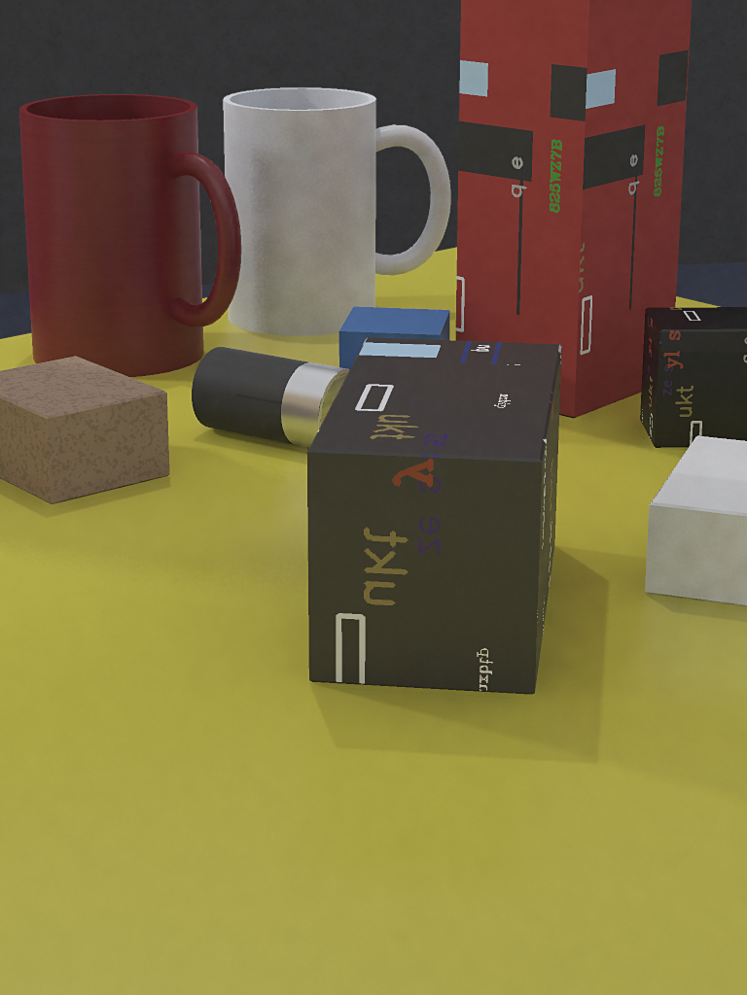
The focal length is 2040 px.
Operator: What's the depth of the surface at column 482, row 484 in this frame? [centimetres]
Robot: Roughly 56.7 cm from the viewpoint.
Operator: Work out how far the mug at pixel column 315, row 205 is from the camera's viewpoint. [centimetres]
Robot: 94.1 cm.
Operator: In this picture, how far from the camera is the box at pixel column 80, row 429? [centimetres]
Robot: Its depth is about 73.7 cm.
